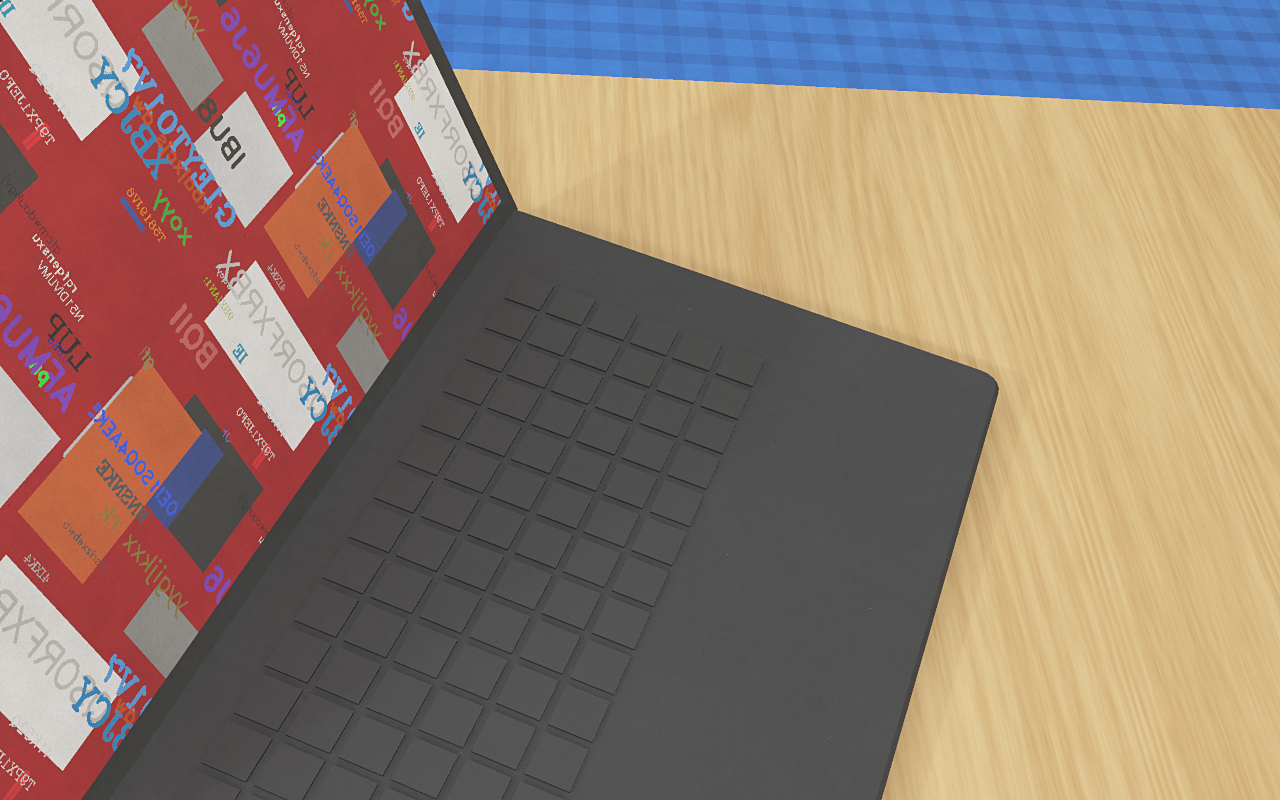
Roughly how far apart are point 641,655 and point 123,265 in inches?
8.40

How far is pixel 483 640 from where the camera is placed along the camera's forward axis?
0.475 m

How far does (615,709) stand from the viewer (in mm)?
465

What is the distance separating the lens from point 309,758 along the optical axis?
0.442 meters

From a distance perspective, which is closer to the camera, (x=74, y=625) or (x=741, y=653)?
(x=74, y=625)

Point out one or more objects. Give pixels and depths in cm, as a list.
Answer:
- laptop (418, 451): 52.4 cm

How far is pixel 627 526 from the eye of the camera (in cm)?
51.2

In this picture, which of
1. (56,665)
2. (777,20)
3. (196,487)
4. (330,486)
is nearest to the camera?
(56,665)

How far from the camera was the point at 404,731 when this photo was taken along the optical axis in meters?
0.452

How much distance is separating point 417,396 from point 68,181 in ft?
0.553

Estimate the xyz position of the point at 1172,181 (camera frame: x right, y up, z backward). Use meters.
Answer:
(0.268, 0.110, -0.695)

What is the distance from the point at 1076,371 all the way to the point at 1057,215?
102 millimetres

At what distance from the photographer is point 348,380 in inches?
20.50

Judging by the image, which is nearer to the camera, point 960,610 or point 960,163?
point 960,610

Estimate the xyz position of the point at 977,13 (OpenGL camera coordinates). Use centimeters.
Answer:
(46.6, 53.4, -190.5)

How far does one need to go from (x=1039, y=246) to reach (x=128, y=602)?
1.429ft

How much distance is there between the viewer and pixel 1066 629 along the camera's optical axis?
0.517 metres

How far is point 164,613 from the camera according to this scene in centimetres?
44.5
